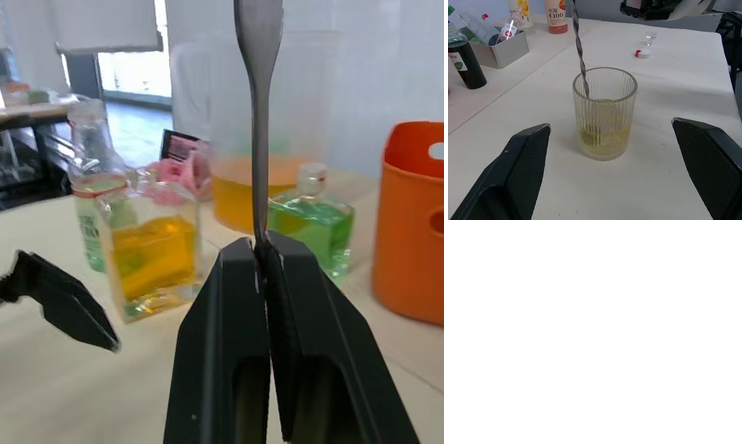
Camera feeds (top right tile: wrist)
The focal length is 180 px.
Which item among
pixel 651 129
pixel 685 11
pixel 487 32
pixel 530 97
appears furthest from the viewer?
pixel 487 32

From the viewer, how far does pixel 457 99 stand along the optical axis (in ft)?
1.091

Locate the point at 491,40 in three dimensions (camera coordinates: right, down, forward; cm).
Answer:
(-25.0, -16.8, 43.1)

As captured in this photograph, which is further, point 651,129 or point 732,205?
point 651,129

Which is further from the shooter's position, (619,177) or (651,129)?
(651,129)

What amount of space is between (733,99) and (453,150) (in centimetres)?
44.9

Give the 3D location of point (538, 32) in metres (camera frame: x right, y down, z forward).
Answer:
(-0.185, -0.257, 0.591)

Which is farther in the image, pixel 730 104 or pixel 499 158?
pixel 730 104

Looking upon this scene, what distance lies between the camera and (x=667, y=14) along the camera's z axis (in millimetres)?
163

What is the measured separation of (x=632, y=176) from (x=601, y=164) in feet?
0.134

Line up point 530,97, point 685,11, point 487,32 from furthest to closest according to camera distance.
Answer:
1. point 487,32
2. point 530,97
3. point 685,11

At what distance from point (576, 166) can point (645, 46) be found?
39.4cm

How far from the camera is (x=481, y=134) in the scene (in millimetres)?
265

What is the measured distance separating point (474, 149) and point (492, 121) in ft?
0.182

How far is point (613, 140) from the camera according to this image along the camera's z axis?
8.14 inches

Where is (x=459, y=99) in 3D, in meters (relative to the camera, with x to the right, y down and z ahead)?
(-0.250, -0.017, 0.330)

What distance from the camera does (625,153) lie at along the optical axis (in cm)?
23.3

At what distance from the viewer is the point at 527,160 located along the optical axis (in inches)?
2.69

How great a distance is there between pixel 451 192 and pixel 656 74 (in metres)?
0.380

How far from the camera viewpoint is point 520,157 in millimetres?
64

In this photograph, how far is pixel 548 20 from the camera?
560 mm

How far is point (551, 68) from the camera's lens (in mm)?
412

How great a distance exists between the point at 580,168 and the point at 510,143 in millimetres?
161
